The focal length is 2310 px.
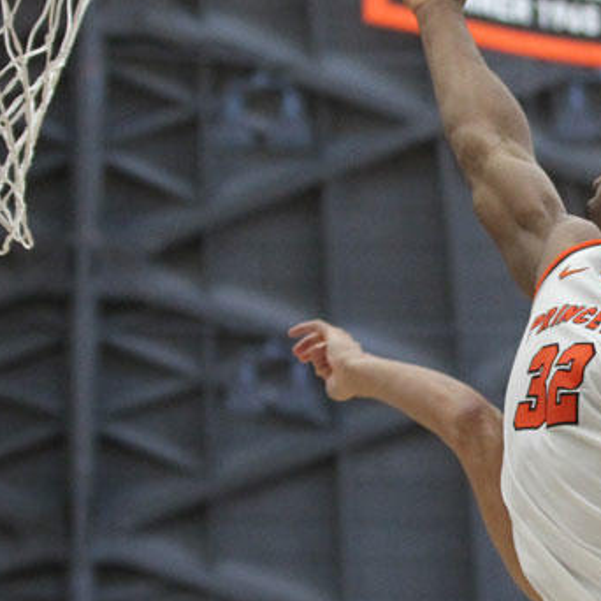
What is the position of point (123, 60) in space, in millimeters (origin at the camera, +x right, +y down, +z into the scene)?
(-1378, -1873, 18111)

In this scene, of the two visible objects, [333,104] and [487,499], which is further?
[333,104]

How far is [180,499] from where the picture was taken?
60.7ft

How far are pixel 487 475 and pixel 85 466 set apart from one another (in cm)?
1404

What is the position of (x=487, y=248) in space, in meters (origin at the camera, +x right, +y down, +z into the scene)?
(1.51, -0.42, 18.63)

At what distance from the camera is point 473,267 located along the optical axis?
1858cm

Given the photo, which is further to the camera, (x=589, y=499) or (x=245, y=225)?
(x=245, y=225)

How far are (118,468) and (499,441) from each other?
14.4 meters

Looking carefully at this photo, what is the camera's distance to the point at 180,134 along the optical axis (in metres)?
18.5

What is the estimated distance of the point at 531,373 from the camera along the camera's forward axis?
13.5 feet

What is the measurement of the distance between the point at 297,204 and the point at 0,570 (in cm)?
374

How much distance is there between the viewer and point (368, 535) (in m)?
18.7

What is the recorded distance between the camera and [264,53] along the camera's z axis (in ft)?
59.4

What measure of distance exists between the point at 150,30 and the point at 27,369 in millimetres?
2915

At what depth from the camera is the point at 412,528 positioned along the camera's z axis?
18679mm

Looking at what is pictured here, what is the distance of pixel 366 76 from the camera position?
60.4 feet

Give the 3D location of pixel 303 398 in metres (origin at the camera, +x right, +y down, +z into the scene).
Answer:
(0.02, 0.77, 18.22)

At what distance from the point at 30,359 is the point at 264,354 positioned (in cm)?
187

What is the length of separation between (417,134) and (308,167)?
906 millimetres

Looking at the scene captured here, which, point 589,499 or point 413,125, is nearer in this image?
point 589,499

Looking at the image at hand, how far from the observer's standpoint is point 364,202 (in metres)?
18.7
